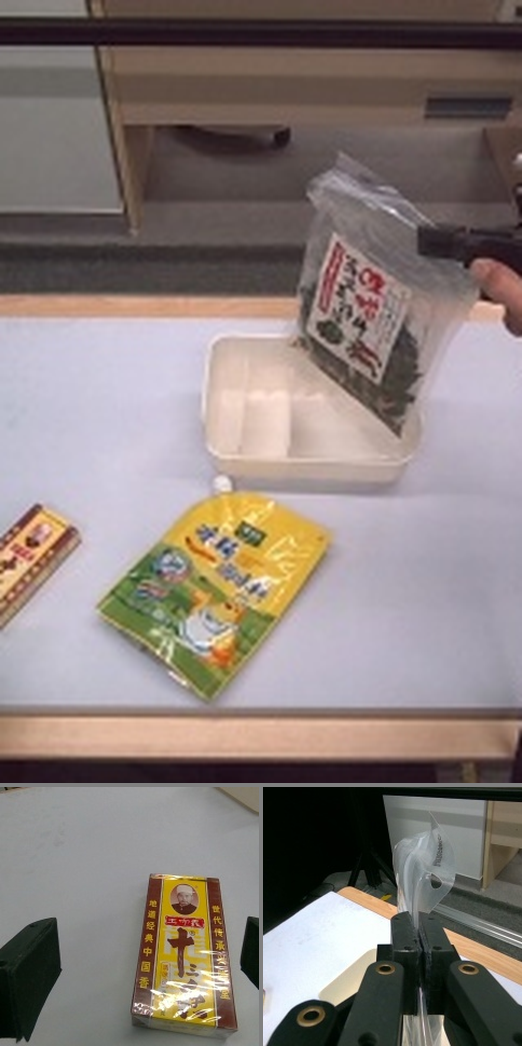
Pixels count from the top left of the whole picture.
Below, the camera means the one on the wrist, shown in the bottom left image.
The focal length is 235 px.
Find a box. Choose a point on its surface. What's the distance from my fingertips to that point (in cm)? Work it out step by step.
Where the fingertips would meet: at (145, 932), depth ≈ 11.4 cm
Box: at (185, 960), depth ≈ 15.1 cm
Forward = object depth - fingertip depth = 15.1 - 11.4 = 3.7 cm
Right of the fingertips ≈ 2.9 cm
Down from the fingertips ≈ 2.1 cm
Distance = sqrt(forward^2 + right^2 + down^2) = sqrt(3.7^2 + 2.9^2 + 2.1^2) = 5.1 cm
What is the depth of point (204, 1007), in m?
0.133
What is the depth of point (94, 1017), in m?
0.155
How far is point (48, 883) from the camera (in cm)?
23.9
